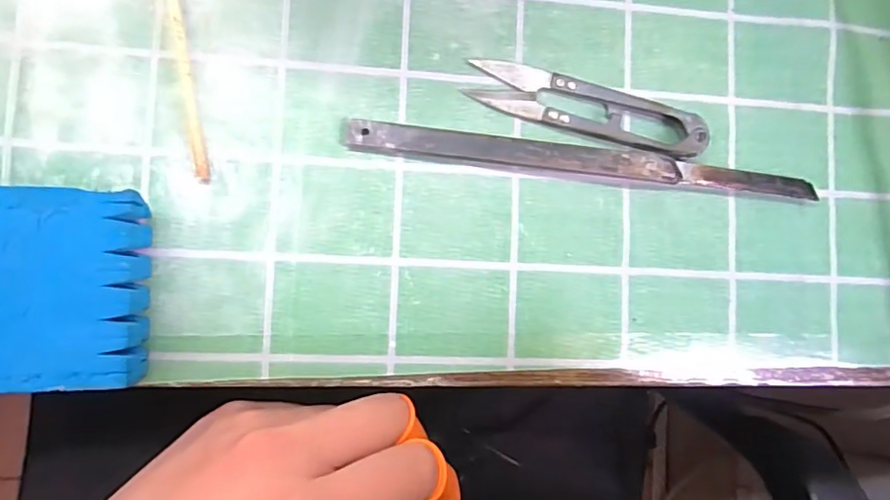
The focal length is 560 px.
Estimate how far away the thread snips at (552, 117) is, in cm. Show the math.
Edges: (461, 89), (704, 150)
Physical span across the line of sight ≈ 10.4 cm
Apparent span = √((704 − 461)² + (150 − 89)²) = 251 px
Distance = focal length × physical span / apparent span = 560 × 10.4 / 251 = 23.2 cm
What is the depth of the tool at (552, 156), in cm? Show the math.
Edges: (341, 136), (814, 189)
Physical span across the line of sight ≈ 19.6 cm
Apparent span = √((814 − 341)² + (189 − 136)²) = 476 px
Distance = focal length × physical span / apparent span = 560 × 19.6 / 476 = 23.1 cm
